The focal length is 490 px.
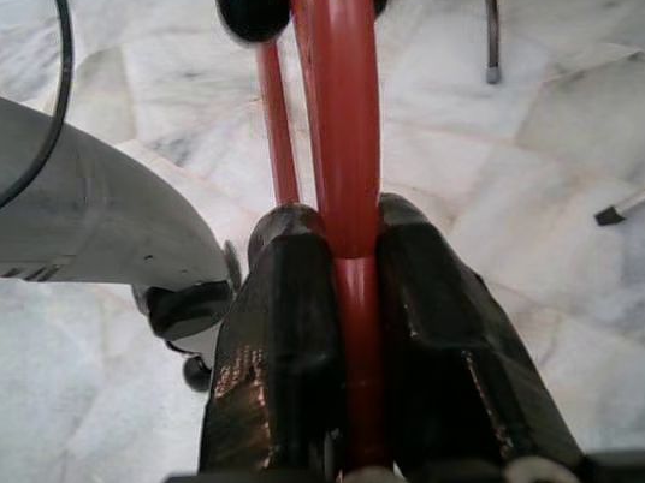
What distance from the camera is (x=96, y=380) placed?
82.0 centimetres

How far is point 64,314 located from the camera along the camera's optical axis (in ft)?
2.922

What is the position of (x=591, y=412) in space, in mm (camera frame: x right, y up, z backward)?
(382, -244, -696)

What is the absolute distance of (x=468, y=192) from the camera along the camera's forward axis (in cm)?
89.2

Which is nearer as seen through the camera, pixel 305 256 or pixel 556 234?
pixel 305 256

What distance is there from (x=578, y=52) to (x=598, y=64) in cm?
4.9

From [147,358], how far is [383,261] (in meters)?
0.837

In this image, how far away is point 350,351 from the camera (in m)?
0.070

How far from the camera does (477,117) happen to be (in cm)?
96.8

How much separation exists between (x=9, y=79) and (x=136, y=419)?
39.02 inches

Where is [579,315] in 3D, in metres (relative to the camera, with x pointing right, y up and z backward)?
(0.399, -0.115, -0.764)

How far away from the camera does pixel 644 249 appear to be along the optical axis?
803 millimetres

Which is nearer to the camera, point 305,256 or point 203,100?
point 305,256

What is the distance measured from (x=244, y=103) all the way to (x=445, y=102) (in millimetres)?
430

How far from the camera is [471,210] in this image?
87.5 cm

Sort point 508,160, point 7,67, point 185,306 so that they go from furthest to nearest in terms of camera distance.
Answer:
1. point 7,67
2. point 508,160
3. point 185,306

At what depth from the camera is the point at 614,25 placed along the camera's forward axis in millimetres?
1029
